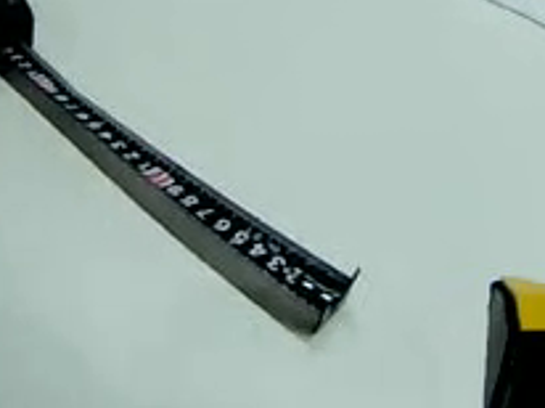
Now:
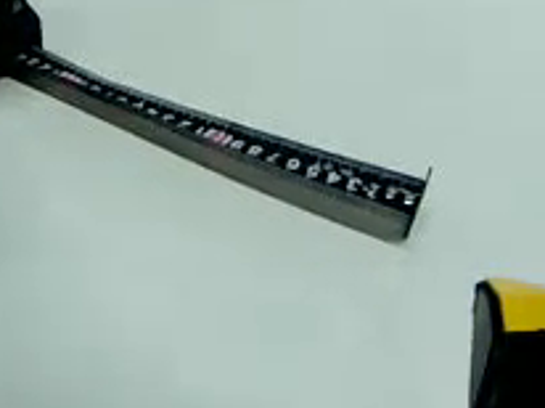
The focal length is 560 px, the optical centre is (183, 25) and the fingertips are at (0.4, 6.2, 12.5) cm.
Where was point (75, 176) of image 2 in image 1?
[25, 185]
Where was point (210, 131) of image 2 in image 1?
[154, 169]
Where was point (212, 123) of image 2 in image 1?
[159, 161]
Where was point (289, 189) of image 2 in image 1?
[212, 251]
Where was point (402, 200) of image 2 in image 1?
[320, 294]
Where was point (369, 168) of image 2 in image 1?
[297, 249]
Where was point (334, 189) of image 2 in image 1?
[254, 263]
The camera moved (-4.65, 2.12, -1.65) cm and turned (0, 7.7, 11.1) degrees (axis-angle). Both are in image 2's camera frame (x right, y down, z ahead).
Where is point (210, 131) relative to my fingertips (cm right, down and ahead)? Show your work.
In image 1: (154, 169)
Lens distortion: small
Without the rotation = (154, 169) rotated by (0, -7.7, -11.1) degrees = (107, 181)
Disparity in x = 107 - 210 = -103 px
Pixels from centre = 107 - 183 = -76 px
Depth = (focal length * move right - pixels from centre * move ahead) / disparity = (560 * (-4.65) - (-76) * (-1.65)) / (-103) = (-2604 - 125.4) / (-103) = -2729.4 / (-103) = 26.5 cm
Right of the camera = (x - centre x) * depth / focal length = (210 - 183) * 26.5 / 560 = 1.3 cm
Down from the camera = (y - centre y) * depth / focal length = (131 - 25) * 26.5 / 560 = 5.0 cm
From the fingertips = (right, down, depth) - fingertips = (1.3, 5.0, 26.5) - (0.4, 6.2, 12.5) = (0.9, -1.2, 14.0) cm
Between the fingers? no
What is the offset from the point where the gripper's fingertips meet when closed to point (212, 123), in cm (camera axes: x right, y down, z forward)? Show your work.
In image 1: (159, 161)
Lens distortion: small
Without the rotation = (159, 161) rotated by (0, -7.7, -11.1) degrees = (110, 172)
Disparity in x = 110 - 212 = -102 px
Pixels from centre = 110 - 183 = -73 px
Depth = (focal length * move right - pixels from centre * move ahead) / disparity = (560 * (-4.65) - (-73) * (-1.65)) / (-102) = (-2604 - 120.45) / (-102) = -2724.45 / (-102) = 26.7 cm
Right of the camera = (x - centre x) * depth / focal length = (212 - 183) * 26.7 / 560 = 1.4 cm
Down from the camera = (y - centre y) * depth / focal length = (123 - 25) * 26.7 / 560 = 4.7 cm
From the fingertips = (right, down, depth) - fingertips = (1.4, 4.7, 26.7) - (0.4, 6.2, 12.5) = (1.0, -1.5, 14.2) cm
Between the fingers? no
